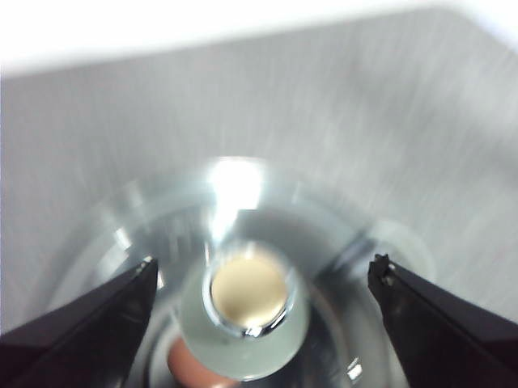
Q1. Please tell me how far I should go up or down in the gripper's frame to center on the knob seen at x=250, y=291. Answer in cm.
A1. Down: 3.7 cm.

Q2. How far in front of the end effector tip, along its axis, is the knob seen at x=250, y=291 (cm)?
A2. 3.9 cm.

